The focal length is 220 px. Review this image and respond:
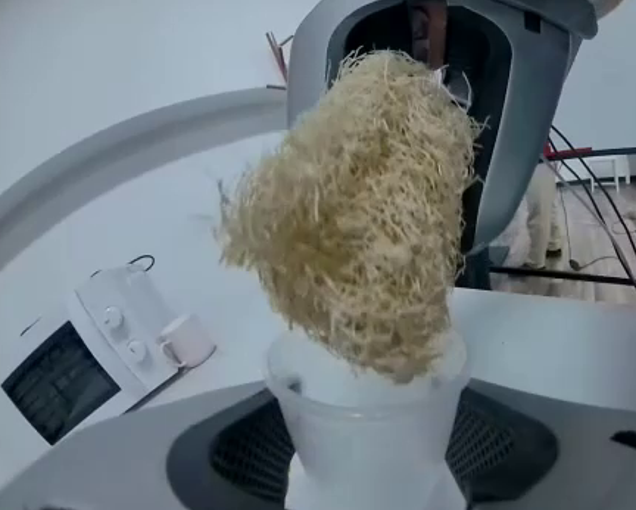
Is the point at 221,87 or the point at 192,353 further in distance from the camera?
the point at 221,87

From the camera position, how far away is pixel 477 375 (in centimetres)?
14.2

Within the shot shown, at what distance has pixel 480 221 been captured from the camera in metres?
0.058

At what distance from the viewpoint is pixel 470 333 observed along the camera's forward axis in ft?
0.607

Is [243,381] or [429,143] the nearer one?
[429,143]

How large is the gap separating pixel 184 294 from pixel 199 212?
0.307 m

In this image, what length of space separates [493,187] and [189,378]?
52.5cm

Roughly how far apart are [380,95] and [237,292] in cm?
93.7

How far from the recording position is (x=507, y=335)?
15.6cm

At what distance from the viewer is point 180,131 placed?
31.25 inches

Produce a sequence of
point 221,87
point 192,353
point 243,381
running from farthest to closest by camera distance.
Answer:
point 221,87 → point 192,353 → point 243,381

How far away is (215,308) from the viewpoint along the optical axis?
33.44 inches

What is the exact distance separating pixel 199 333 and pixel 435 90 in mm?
517

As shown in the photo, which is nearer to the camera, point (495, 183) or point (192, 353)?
point (495, 183)

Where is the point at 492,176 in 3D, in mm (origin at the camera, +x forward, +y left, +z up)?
(53, -52, 25)

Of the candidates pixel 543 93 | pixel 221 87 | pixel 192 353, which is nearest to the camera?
pixel 543 93

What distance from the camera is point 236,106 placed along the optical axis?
0.868m

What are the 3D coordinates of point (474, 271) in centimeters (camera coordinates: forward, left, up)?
(45.1, -37.7, -3.8)

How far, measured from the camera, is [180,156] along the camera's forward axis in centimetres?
80.1

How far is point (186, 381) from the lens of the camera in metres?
0.379

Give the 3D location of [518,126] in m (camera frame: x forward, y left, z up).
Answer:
(0.047, -0.060, 0.043)

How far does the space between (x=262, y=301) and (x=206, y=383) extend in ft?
0.999

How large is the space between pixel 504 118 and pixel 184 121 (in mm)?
1073
